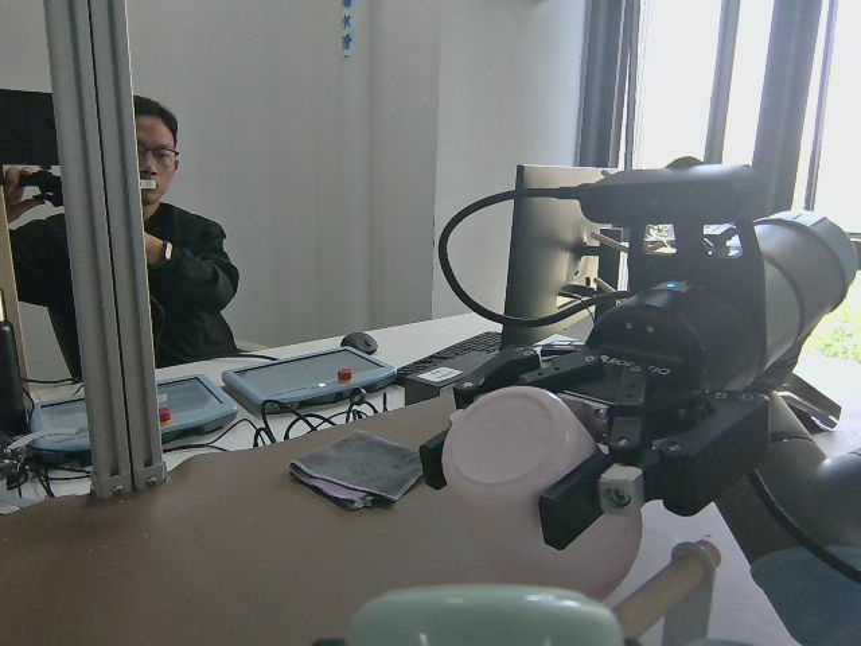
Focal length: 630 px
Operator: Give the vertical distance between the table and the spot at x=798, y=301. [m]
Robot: 0.266 m
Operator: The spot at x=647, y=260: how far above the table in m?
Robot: 0.287 m
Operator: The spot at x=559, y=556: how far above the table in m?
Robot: 0.187 m
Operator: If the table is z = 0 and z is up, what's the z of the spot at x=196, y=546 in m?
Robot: 0.000 m
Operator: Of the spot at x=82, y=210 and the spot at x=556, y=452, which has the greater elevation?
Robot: the spot at x=82, y=210
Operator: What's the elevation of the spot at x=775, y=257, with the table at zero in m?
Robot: 0.288 m
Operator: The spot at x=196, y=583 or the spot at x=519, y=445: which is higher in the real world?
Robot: the spot at x=519, y=445
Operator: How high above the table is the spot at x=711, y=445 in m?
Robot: 0.232 m
